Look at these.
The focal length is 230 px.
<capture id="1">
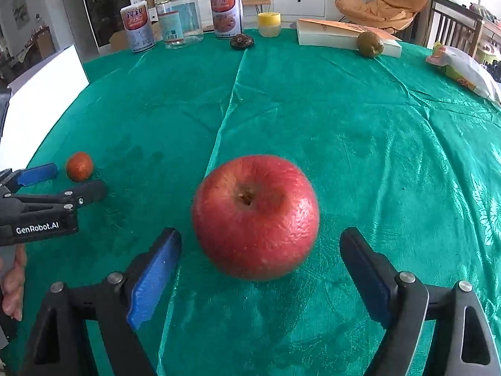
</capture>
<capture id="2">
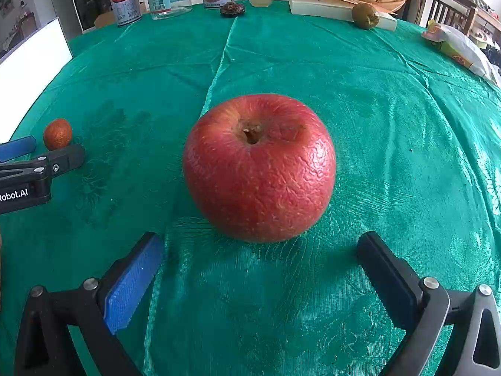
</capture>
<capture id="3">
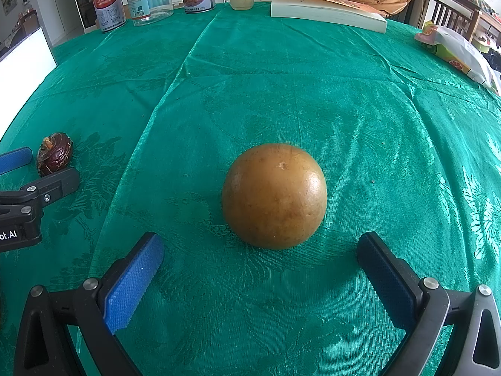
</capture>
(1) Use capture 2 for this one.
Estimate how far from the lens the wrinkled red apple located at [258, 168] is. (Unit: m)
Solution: From where the picture was taken, the wrinkled red apple located at [258, 168] is about 0.077 m away.
